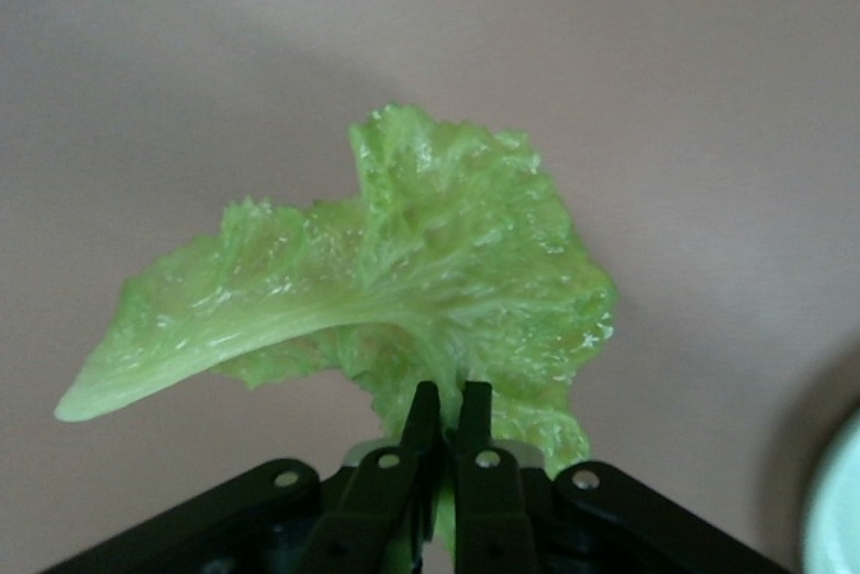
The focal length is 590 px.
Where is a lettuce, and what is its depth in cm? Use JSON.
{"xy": [448, 277], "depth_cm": 16.5}
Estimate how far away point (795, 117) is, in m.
0.278
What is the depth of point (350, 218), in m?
0.160
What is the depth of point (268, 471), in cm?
11.2
